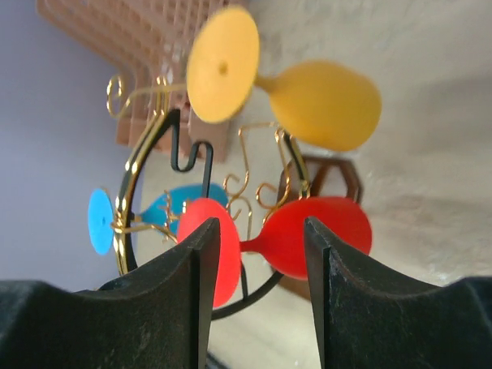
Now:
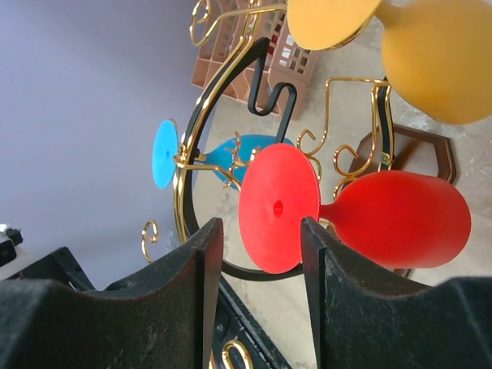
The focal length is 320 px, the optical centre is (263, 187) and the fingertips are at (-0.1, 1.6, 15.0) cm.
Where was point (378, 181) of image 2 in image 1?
[294, 209]
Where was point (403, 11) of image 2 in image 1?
[278, 81]
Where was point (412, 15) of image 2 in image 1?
[286, 82]
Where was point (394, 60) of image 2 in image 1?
[281, 113]
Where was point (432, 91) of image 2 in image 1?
[316, 131]
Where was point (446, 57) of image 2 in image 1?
[318, 106]
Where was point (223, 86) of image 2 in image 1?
[147, 152]
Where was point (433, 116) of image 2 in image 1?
[327, 147]
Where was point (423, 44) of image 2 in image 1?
[299, 100]
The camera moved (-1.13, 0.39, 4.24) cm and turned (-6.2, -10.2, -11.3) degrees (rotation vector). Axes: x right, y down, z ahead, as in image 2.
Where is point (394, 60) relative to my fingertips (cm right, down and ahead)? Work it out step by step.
In image 1: (281, 113)
Lens distortion: small
With the camera's turn undone = (281, 113) rotated by (6.2, 10.2, 11.3) degrees = (359, 84)
Shift in x = 359 - 394 = -35 px
Pixels from centre = 359 - 263 = 96 px
Depth = (focal length · move right - pixels from centre · move ahead) / shift = (320 · (-1.13) - 96 · 4.24) / (-35) = (-361.6 - 407.04) / (-35) = -768.64 / (-35) = 22.0 cm
Right of the camera ≈ 9.1 cm
Down from the camera ≈ -8.9 cm
Offset = (right, down, depth) - fingertips = (9.1, -8.9, 22.0) - (-0.1, 1.6, 15.0) = (9.2, -10.5, 7.0) cm
Between the fingers? no
